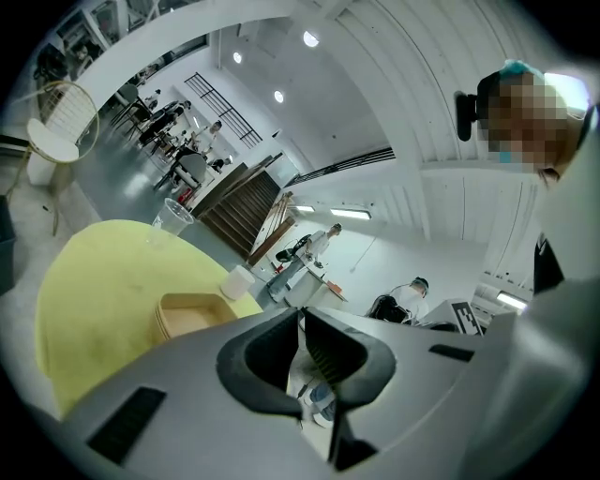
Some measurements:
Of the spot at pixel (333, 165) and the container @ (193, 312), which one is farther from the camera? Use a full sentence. Of the container @ (193, 312) and the spot at pixel (333, 165), the more remote from the camera is the spot at pixel (333, 165).
